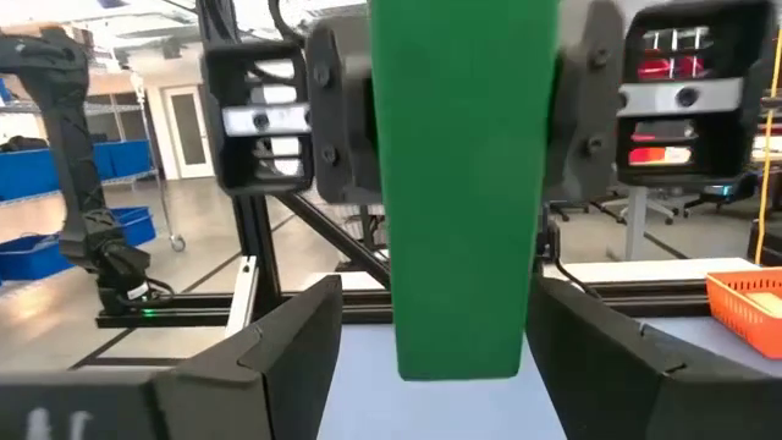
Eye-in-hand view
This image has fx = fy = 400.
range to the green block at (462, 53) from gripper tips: 7 cm.
